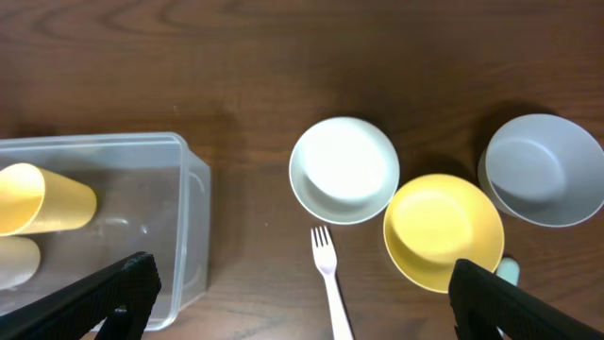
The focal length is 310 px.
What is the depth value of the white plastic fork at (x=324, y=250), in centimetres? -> approximately 36.1 cm
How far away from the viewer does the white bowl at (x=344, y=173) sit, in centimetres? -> approximately 37.8 cm
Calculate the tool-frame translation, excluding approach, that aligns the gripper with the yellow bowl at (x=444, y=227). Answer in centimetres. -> right by 16.7 cm / down by 13.8 cm
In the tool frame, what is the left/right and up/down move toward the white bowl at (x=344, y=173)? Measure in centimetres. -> right by 5.4 cm / down by 9.1 cm
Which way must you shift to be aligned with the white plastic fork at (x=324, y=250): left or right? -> right
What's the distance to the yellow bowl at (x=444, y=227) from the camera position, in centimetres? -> approximately 35.4 cm
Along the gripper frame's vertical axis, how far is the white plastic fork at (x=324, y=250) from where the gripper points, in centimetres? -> down by 16.7 cm
